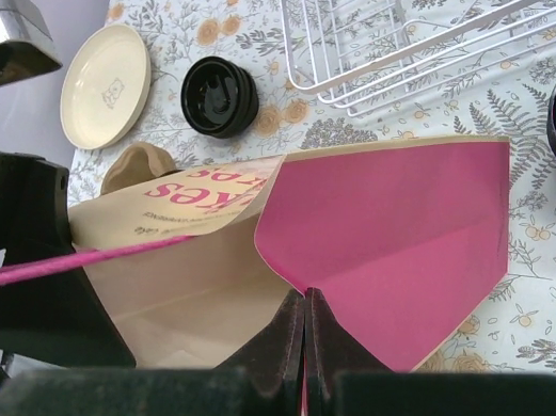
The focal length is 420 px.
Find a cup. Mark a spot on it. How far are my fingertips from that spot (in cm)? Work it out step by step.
Where the fingertips would meet: pixel (306, 299), depth ~ 14.9 cm
Cup: pixel (220, 102), depth ~ 50.6 cm
Forward = object depth - fingertip depth = 50.6 - 14.9 = 35.7 cm
Right of the fingertips ~ -10.7 cm
Down from the fingertips ~ -19.2 cm
Straight-line distance = sqrt(forward**2 + right**2 + down**2) = sqrt(35.7**2 + (-10.7)**2 + (-19.2)**2) = 41.9 cm
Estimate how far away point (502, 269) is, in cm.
34.3
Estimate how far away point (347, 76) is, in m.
0.335
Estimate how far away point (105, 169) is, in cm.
64.6
